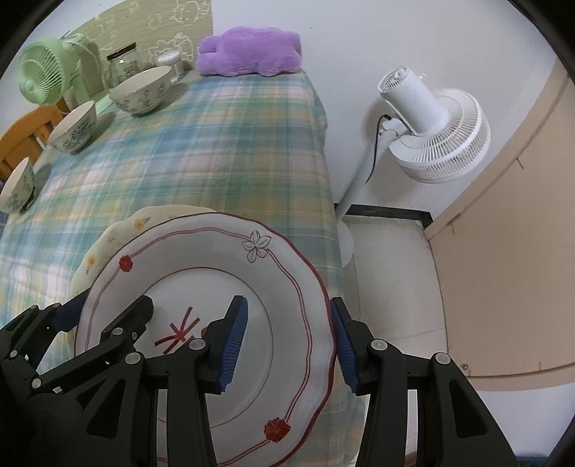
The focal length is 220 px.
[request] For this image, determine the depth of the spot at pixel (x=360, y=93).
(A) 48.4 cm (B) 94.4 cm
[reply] (A)
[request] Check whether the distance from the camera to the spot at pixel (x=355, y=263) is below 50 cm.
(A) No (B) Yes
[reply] (A)
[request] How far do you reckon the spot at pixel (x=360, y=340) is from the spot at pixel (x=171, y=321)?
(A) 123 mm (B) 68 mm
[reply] (A)
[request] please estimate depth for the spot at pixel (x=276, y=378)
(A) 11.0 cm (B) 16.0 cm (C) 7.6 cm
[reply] (A)
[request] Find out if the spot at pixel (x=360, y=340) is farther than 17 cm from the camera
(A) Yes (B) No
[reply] (B)
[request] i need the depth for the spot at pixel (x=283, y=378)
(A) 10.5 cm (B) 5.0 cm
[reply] (A)
